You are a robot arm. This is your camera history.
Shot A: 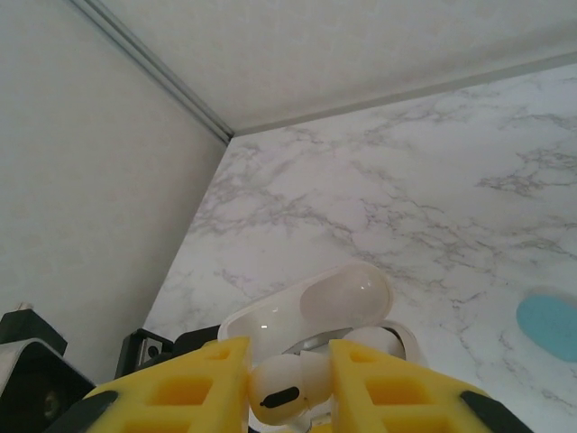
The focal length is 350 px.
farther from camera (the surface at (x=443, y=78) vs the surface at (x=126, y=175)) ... the surface at (x=126, y=175)
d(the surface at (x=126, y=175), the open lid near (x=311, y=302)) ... 28 inches
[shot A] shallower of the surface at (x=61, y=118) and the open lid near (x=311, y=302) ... the open lid near (x=311, y=302)
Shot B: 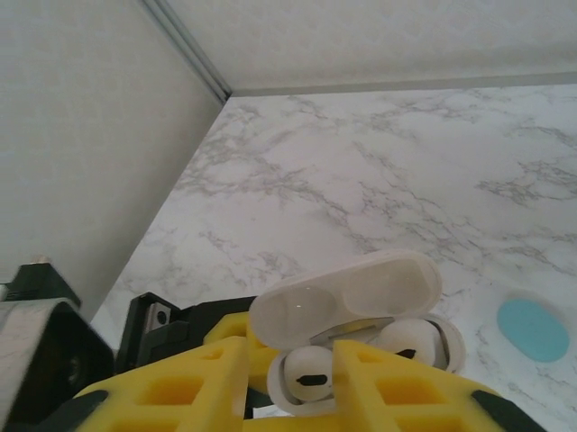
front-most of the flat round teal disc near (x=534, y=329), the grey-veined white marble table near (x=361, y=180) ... the flat round teal disc
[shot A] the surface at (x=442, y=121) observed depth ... 20 inches
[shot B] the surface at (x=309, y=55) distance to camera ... 25 inches
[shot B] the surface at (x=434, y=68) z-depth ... 22 inches
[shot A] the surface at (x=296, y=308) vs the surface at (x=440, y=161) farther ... the surface at (x=440, y=161)
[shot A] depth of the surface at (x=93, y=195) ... 26 inches
